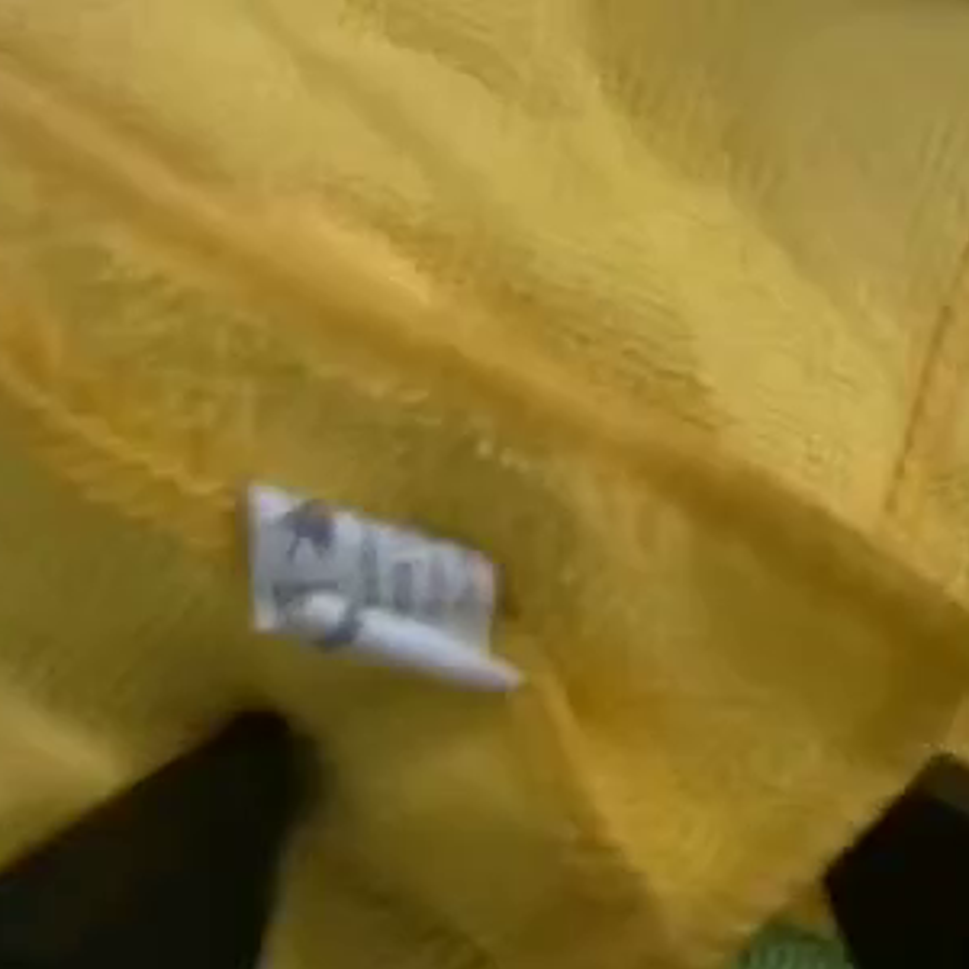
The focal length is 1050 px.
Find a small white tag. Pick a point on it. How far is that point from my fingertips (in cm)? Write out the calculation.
Where the fingertips would meet: at (557, 760), depth ≈ 10.9 cm
Small white tag: at (371, 590), depth ≈ 9.2 cm
Ahead = object depth − fingertip depth = 9.2 − 10.9 = -1.7 cm
Right of the fingertips ≈ -1.8 cm
Down from the fingertips ≈ -1.8 cm
Total distance = √(ahead² + right² + down²) = √((-1.7)² + (-1.8)² + (-1.8)²) = 3.1 cm
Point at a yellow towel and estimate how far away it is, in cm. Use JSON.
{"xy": [581, 275], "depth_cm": 10.0}
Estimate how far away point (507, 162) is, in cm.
10.5
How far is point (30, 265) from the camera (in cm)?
10.0
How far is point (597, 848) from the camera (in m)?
0.092
